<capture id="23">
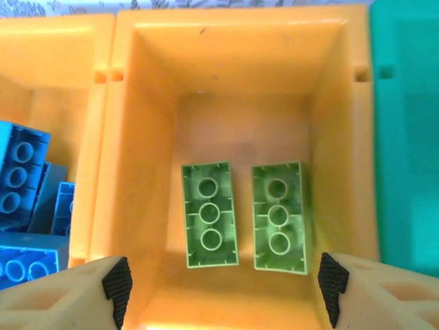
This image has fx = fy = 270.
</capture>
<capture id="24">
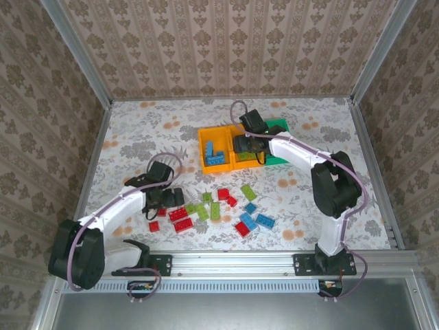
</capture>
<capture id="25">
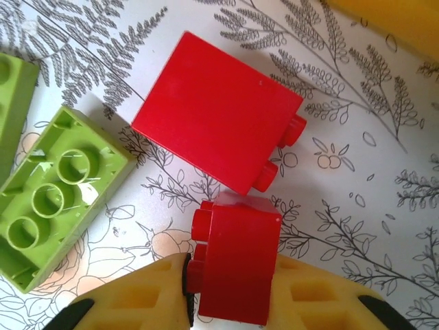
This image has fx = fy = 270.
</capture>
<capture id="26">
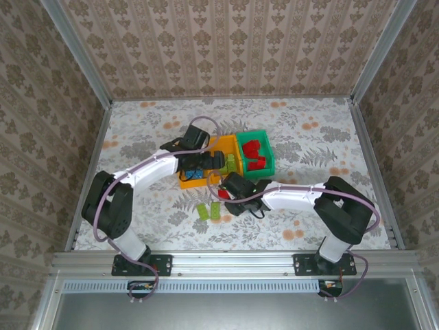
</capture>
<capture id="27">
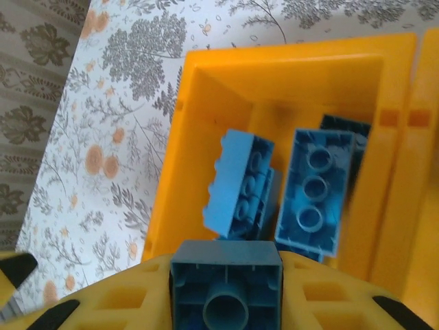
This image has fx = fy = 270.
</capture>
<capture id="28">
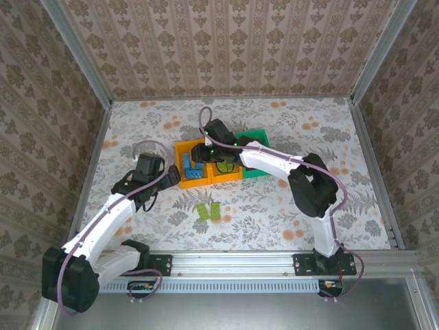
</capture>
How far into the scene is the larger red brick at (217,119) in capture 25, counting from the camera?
about 7.4 centimetres
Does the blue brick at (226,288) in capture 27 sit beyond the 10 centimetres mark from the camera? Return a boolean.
false
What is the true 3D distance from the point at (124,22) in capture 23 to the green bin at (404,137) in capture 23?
about 14.0 centimetres
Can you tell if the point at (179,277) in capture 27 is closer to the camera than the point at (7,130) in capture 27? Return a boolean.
true
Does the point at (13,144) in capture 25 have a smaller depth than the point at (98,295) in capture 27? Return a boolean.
false
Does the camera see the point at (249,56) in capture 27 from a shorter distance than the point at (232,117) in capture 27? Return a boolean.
true
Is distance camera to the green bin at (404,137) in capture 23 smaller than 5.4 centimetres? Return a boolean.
false
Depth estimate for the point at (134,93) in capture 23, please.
about 13.6 centimetres
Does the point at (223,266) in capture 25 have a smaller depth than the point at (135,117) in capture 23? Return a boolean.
true
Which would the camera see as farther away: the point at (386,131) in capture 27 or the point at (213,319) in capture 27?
the point at (386,131) in capture 27
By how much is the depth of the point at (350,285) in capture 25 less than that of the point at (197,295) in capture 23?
10.8 centimetres
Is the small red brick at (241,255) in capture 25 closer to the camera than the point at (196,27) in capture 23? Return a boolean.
true
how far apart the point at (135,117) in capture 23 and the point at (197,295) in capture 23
about 11.9 centimetres
